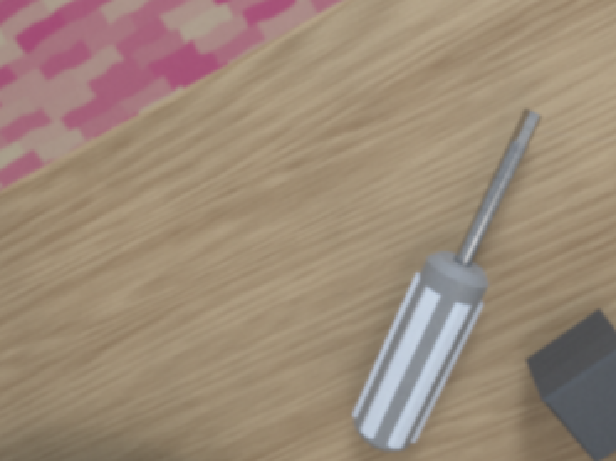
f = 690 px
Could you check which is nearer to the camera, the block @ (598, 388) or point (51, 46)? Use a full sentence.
Between the block @ (598, 388) and point (51, 46), the lens is nearest to the block @ (598, 388).
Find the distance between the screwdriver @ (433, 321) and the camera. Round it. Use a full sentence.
Looking through the camera, the screwdriver @ (433, 321) is about 22 cm away.
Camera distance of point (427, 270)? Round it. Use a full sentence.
The depth of point (427, 270) is 22 cm.
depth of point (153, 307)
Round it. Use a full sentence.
The image puts point (153, 307) at a depth of 26 cm.
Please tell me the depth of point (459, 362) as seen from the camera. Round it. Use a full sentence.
Relative to the camera, point (459, 362) sits at a depth of 25 cm.
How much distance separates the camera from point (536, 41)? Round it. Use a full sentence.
The range from the camera to point (536, 41) is 22 cm.
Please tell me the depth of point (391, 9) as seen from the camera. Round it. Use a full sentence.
Point (391, 9) has a depth from the camera of 22 cm.
